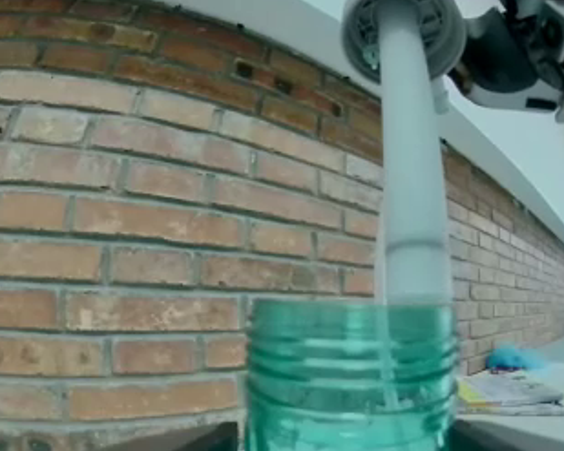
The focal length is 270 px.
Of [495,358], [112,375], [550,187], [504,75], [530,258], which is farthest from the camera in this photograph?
[530,258]

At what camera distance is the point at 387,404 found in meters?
0.05

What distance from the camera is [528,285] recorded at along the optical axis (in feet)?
3.03

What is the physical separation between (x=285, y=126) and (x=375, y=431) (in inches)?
20.19

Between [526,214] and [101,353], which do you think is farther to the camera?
[526,214]

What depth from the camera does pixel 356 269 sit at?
509 millimetres

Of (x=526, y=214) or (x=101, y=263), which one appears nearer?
(x=101, y=263)

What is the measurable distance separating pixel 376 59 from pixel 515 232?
3.964ft

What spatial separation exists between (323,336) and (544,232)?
181.7 centimetres

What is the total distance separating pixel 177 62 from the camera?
44.7 centimetres

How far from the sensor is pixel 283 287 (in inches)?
17.28

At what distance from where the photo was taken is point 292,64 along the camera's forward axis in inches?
21.47

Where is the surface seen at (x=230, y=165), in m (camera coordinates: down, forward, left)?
(-0.095, 0.450, 0.081)

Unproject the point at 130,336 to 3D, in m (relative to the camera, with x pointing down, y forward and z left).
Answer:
(0.134, 0.335, 0.205)

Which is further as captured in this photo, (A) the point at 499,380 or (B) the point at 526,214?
(B) the point at 526,214

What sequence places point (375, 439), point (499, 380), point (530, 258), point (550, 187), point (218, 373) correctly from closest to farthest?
point (375, 439) → point (218, 373) → point (499, 380) → point (550, 187) → point (530, 258)

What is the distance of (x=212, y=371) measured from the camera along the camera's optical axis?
1.188 ft

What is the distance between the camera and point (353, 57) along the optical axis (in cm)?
15.7

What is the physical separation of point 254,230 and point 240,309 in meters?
0.12

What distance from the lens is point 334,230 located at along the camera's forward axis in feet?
1.66

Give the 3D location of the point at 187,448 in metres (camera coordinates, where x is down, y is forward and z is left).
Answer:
(0.056, 0.059, 0.029)

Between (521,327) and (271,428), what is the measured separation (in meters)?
1.33

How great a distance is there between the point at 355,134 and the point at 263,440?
602 mm
